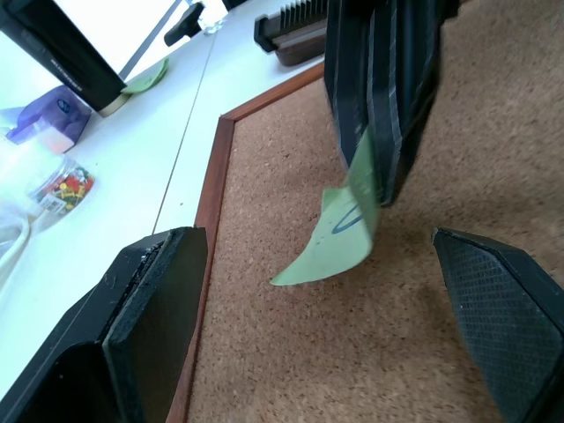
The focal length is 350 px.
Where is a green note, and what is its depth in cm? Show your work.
Position in the image: (144, 83)
Endpoints: (126, 93), (167, 67)
Apparent span = √((167 - 126)² + (93 - 67)²) = 49 px
Actual span ≈ 7.6 cm
Distance = focal length × actual span / apparent span = 350 × 7.6 / 49 = 54.3 cm
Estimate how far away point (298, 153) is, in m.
0.201
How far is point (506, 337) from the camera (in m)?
0.070
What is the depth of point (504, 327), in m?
0.071
